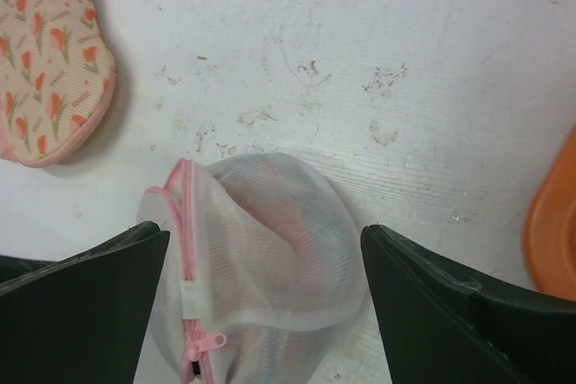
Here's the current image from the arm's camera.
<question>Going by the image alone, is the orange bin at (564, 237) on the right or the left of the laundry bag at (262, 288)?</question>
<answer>right</answer>
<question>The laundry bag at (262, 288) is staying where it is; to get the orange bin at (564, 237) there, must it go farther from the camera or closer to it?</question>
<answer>farther</answer>
